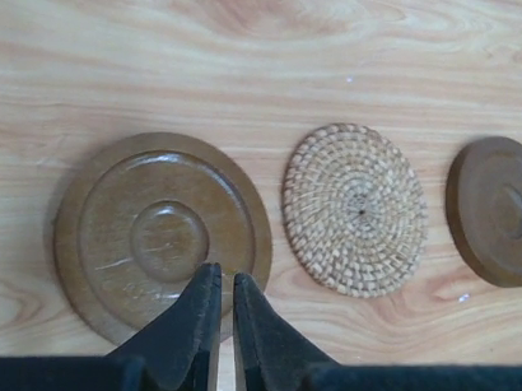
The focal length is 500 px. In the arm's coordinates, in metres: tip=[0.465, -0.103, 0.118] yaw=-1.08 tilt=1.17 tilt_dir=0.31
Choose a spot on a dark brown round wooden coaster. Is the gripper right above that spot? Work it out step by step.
Dark brown round wooden coaster: at (504, 219)
Spot straight below the gripper: (146, 304)
Error right in the image ≈ 0.256 m
Error up in the image ≈ 0.073 m
Image right, in the arm's axes = (cos(yaw), sin(yaw)) = (cos(-1.08), sin(-1.08)) = (0.471, -0.882)
Image up, in the arm's axes = (-sin(yaw), cos(yaw)) = (0.882, 0.471)
Move = error right * image right + error up * image up = 0.256 * (0.471, -0.882) + 0.073 * (0.882, 0.471) = (0.185, -0.191) m
Goal = tip + move = (0.465, -0.103) + (0.185, -0.191) = (0.650, -0.294) m
Distance to move = sqrt(0.185^2 + (-0.191)^2) = 0.266 m
Lined up (within 0.02 m)? 0.266 >= 0.02, so no
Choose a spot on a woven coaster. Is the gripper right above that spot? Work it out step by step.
Woven coaster: at (354, 206)
Spot straight below the gripper: (146, 304)
Error right in the image ≈ 0.123 m
Error up in the image ≈ 0.065 m
Image right, in the arm's axes = (cos(yaw), sin(yaw)) = (cos(-1.08), sin(-1.08)) = (0.471, -0.882)
Image up, in the arm's axes = (-sin(yaw), cos(yaw)) = (0.882, 0.471)
Move = error right * image right + error up * image up = 0.123 * (0.471, -0.882) + 0.065 * (0.882, 0.471) = (0.115, -0.078) m
Goal = tip + move = (0.465, -0.103) + (0.115, -0.078) = (0.580, -0.181) m
Distance to move = sqrt(0.115^2 + (-0.078)^2) = 0.139 m
Lined up (within 0.02 m)? 0.139 >= 0.02, so no
